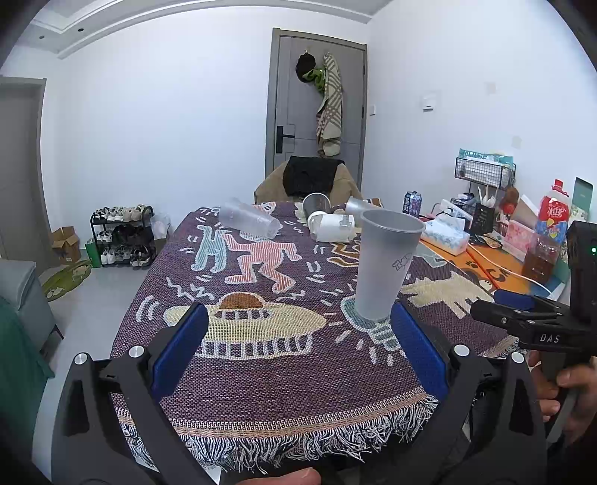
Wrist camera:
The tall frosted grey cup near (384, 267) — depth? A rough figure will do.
The tall frosted grey cup near (384, 267) sits about 26 cm away.
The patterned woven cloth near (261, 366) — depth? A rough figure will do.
The patterned woven cloth near (261, 366) sits about 23 cm away.
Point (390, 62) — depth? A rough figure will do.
Point (390, 62) sits about 133 cm away.
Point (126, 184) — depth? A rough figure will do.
Point (126, 184) sits about 159 cm away.
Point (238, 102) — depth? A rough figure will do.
Point (238, 102) sits about 159 cm away.
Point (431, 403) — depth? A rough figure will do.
Point (431, 403) sits about 17 cm away.
